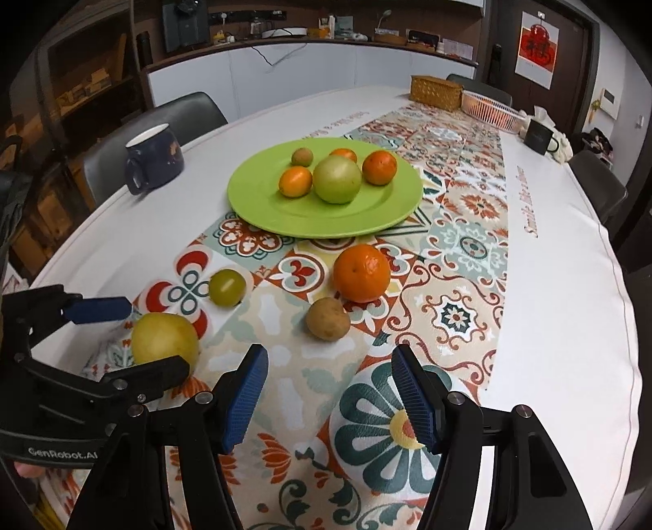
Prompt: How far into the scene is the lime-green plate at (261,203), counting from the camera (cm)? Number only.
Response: 24.3

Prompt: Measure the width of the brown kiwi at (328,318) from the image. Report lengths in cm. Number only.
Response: 2.7

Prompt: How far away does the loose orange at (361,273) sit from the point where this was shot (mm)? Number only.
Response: 162

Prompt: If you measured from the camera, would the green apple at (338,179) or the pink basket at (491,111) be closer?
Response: green apple

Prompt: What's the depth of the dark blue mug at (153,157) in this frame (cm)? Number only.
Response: 26.6

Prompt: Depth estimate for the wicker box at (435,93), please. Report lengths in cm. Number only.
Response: 58.8

